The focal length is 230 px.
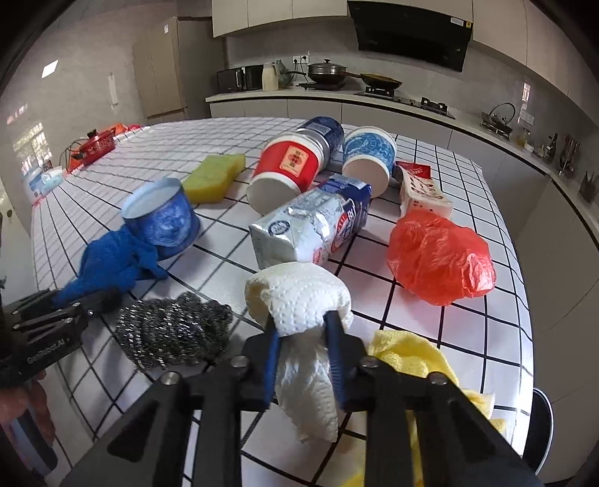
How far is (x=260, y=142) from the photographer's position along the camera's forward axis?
1.290ft

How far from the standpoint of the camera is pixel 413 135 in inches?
48.83

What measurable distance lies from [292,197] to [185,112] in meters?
2.24

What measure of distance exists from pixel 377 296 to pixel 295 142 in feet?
0.56

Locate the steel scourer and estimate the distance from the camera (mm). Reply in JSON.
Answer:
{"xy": [172, 329], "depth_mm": 109}

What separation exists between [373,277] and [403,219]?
0.05 m

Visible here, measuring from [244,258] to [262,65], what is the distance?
2.12 m

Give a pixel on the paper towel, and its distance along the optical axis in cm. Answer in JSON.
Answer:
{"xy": [299, 299], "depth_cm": 10.4}

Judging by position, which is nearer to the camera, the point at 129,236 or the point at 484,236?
the point at 129,236

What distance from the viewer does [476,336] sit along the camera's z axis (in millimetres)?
133

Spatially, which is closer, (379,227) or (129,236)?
(129,236)

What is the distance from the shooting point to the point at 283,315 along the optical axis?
0.10m

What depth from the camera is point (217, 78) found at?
1.62 m

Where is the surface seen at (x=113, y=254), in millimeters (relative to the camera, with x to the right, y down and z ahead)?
(-155, -4, 142)

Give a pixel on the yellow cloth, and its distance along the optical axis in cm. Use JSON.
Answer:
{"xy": [407, 356], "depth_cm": 11.9}

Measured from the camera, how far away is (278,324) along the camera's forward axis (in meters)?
0.10

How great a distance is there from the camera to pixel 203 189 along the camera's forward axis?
9.47 inches

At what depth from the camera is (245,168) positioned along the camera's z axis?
1.025 ft

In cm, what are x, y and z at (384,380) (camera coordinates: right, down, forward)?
(2.6, 3.9, 6.2)

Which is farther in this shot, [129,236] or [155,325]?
[129,236]
